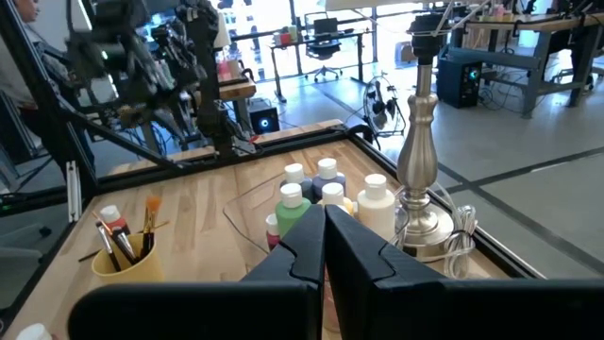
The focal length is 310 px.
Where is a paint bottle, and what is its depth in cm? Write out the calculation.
Location: (327, 176)
Edges: (312, 180), (344, 175)
Size in the image = sqrt((344 - 312)^2 + (180 - 175)^2) = 32 px
Actual size ≈ 4.8 cm
Depth = focal length * actual size / size in the image = 310 * 4.8 / 32 = 46.5 cm
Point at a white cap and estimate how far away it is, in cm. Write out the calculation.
Location: (290, 189)
Edges: (291, 183), (291, 207)
Size in the image = 207 - 183 = 24 px
Actual size ≈ 3.1 cm
Depth = focal length * actual size / size in the image = 310 * 3.1 / 24 = 40.0 cm
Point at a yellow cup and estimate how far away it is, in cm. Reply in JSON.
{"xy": [145, 272], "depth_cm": 40.9}
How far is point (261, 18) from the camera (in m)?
3.631
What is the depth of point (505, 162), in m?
2.258
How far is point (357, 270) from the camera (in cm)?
7.0
